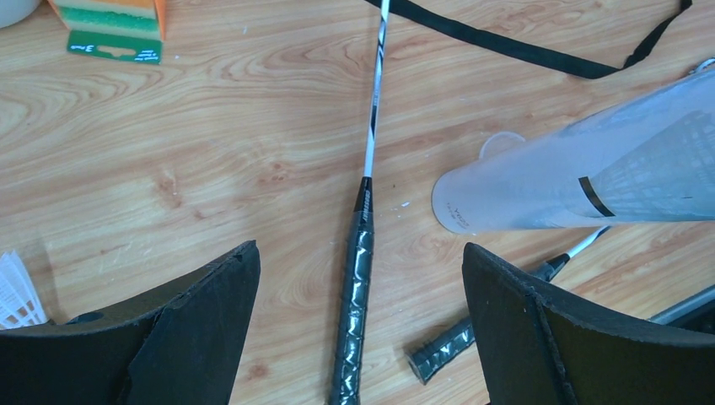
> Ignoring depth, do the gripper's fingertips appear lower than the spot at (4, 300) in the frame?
no
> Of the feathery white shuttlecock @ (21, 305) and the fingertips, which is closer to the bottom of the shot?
the feathery white shuttlecock @ (21, 305)
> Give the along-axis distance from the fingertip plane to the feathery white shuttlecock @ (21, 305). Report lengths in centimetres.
about 2.3 cm
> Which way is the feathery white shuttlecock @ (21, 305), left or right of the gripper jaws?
left
